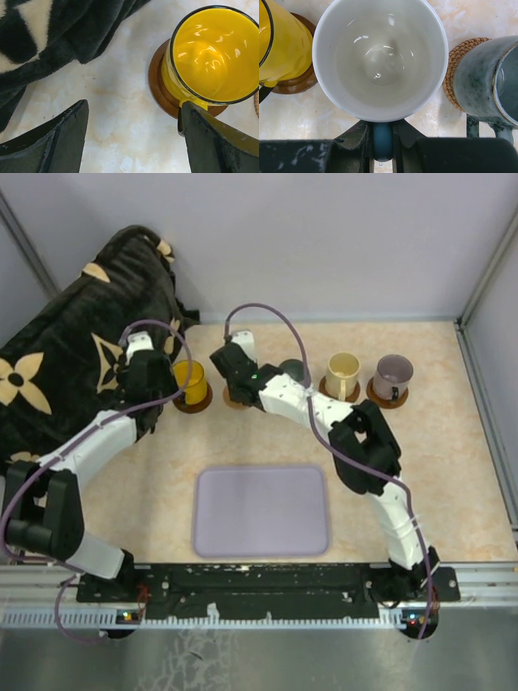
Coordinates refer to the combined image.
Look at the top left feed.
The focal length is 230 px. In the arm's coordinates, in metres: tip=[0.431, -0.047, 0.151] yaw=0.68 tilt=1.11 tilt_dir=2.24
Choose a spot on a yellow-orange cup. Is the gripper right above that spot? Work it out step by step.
Yellow-orange cup: at (220, 54)
Spot straight below the gripper: (133, 118)
Offset right in the image ~ 0.104 m
Offset up in the image ~ 0.073 m
Image right, in the arm's axes = (cos(yaw), sin(yaw)) = (cos(0.68), sin(0.68)) = (0.778, 0.629)
Image up, in the arm's axes = (-sin(yaw), cos(yaw)) = (-0.629, 0.778)
Move = offset right * image right + offset up * image up = 0.104 * (0.778, 0.629) + 0.073 * (-0.629, 0.778) = (0.035, 0.122) m
New position = tip + move = (0.431, -0.047) + (0.035, 0.122) = (0.466, 0.075) m
Distance to move = sqrt(0.035**2 + 0.122**2) = 0.127 m
Lined up (within 0.02 m)? 0.127 >= 0.02, so no
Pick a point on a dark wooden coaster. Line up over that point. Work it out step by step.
Dark wooden coaster: at (157, 79)
Spot straight below the gripper: (133, 118)
Offset right in the image ~ 0.029 m
Offset up in the image ~ 0.046 m
Image right, in the arm's axes = (cos(yaw), sin(yaw)) = (cos(0.68), sin(0.68)) = (0.778, 0.629)
Image up, in the arm's axes = (-sin(yaw), cos(yaw)) = (-0.629, 0.778)
Move = offset right * image right + offset up * image up = 0.029 * (0.778, 0.629) + 0.046 * (-0.629, 0.778) = (-0.006, 0.054) m
New position = tip + move = (0.431, -0.047) + (-0.006, 0.054) = (0.425, 0.007) m
Distance to move = sqrt((-0.006)**2 + 0.054**2) = 0.054 m
Lined up before moving (within 0.02 m)? 0.054 >= 0.02, so no
